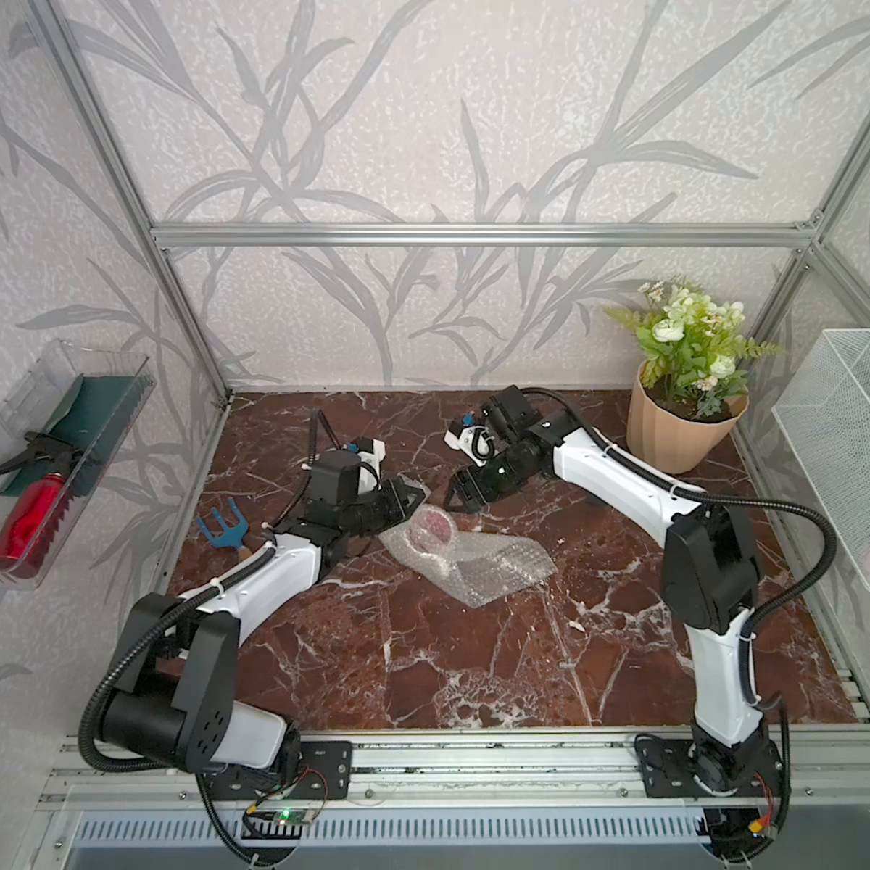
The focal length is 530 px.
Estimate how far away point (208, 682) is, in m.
0.435
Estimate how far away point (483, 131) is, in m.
0.850
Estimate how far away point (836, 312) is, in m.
0.947
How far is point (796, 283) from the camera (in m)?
1.018
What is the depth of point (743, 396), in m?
0.982
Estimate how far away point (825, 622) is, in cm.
92.4
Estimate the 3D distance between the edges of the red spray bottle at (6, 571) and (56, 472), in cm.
13.2
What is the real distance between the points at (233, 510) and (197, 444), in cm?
24.4
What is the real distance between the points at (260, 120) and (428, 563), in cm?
75.2
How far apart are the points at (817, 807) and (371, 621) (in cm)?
68.0
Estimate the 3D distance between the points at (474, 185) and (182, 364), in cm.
69.6
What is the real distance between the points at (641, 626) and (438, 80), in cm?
91.6
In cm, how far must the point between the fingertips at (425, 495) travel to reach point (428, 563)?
11.4
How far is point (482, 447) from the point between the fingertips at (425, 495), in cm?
13.1
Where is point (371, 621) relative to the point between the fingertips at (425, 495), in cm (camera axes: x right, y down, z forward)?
-9.0, 21.2, 1.1
